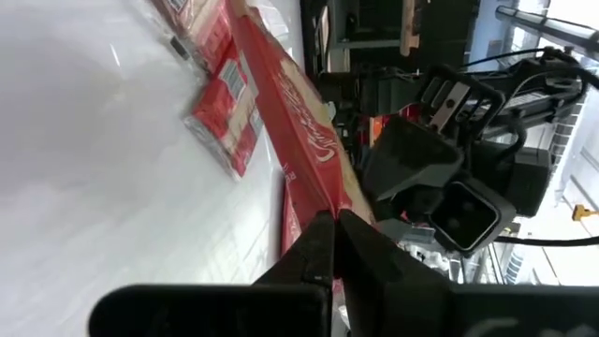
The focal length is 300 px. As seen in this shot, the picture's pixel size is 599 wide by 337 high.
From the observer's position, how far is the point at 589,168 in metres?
3.280

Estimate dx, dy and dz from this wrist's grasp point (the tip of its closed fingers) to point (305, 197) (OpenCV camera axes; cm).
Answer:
(-0.9, -0.8, 0.3)

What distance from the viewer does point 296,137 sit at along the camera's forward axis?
0.117 meters

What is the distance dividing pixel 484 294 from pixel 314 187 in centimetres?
7.9

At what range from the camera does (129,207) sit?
20.5 cm

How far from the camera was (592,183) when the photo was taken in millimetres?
3233

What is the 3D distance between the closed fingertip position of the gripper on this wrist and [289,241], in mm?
379

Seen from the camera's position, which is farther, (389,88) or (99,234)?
(389,88)

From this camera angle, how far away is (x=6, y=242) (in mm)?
141

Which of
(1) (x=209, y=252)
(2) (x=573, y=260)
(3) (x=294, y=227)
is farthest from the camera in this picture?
(2) (x=573, y=260)

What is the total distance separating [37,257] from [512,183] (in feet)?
1.115

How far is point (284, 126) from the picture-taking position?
12.0 centimetres

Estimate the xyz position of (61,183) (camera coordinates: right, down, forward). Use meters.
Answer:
(-0.130, 0.008, 0.162)

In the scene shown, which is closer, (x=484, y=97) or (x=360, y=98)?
(x=484, y=97)

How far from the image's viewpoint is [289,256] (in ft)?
0.228

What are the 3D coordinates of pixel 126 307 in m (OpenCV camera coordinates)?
(-0.020, 0.016, 0.035)

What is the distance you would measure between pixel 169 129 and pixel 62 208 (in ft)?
0.304

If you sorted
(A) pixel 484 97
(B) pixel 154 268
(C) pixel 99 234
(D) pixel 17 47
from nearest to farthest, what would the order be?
(D) pixel 17 47
(C) pixel 99 234
(A) pixel 484 97
(B) pixel 154 268

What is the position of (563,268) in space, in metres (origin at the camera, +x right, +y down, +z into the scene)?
(2.987, 1.117, 3.384)

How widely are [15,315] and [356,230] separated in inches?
6.94

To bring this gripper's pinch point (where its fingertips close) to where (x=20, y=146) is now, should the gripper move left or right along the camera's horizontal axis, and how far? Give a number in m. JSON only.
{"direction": "left", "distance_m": 0.145}

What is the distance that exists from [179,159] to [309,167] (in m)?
0.169

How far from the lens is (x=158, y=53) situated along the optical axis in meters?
0.217

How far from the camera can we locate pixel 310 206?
0.111 m

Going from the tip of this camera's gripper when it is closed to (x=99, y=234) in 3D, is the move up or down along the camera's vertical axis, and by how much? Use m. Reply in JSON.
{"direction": "down", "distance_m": 0.022}

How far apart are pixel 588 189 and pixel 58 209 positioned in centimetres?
454.3

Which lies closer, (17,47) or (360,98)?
(17,47)
